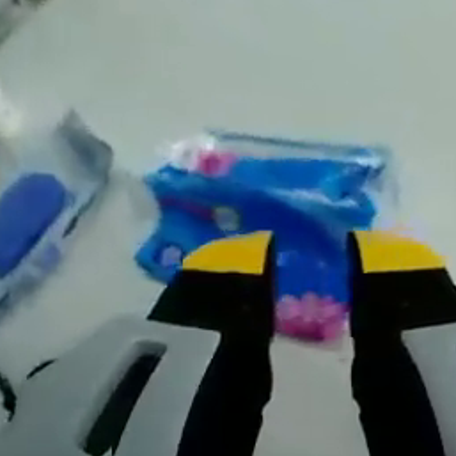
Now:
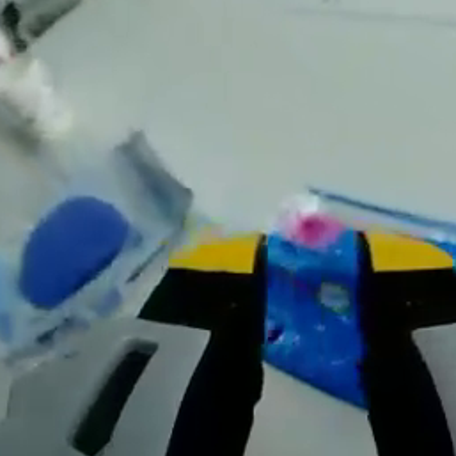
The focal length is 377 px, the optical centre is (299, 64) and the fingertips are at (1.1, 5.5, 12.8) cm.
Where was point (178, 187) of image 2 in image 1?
[101, 146]
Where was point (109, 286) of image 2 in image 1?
[48, 243]
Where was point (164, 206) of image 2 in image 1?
[90, 165]
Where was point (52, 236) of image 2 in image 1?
[5, 214]
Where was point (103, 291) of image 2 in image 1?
[45, 249]
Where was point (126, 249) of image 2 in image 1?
[64, 209]
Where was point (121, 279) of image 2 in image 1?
[58, 234]
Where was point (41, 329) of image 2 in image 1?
out of view
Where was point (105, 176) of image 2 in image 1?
[47, 153]
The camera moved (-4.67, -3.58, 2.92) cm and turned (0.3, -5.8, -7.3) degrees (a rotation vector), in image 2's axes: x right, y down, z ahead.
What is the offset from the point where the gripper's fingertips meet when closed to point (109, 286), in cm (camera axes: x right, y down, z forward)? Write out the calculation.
In image 1: (48, 243)
Lens distortion: too large to triangulate
Depth ≈ 18.5 cm
Right of the camera ≈ -12.0 cm
Down from the camera ≈ 14.0 cm
From the fingertips = (right, down, depth) - fingertips = (-12.0, 14.0, 18.5) - (1.1, 5.5, 12.8) = (-13.1, 8.5, 5.7) cm
Is that point where the fingertips would close? no
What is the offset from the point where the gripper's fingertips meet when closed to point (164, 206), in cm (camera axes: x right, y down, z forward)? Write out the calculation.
In image 1: (90, 165)
Lens distortion: significant, but it mostly cancels in the depth
Without the rotation = (90, 165) rotated by (-0.3, 5.8, 7.3) degrees = (127, 138)
Shift in y = 138 - 206 = -68 px
Pixels from centre = 138 - 64 = 74 px
Depth = (focal length × move down - pixels from centre × move ahead) / shift = (377 × (-3.58) - 74 × 2.92) / (-68) = (-1349.66 - 216.08) / (-68) = -1565.74 / (-68) = 23.0 cm
Right of the camera ≈ -9.1 cm
Down from the camera ≈ 9.6 cm
From the fingertips = (right, down, depth) - fingertips = (-9.1, 9.6, 23.0) - (1.1, 5.5, 12.8) = (-10.2, 4.1, 10.2) cm
Is that point where the fingertips would close? no
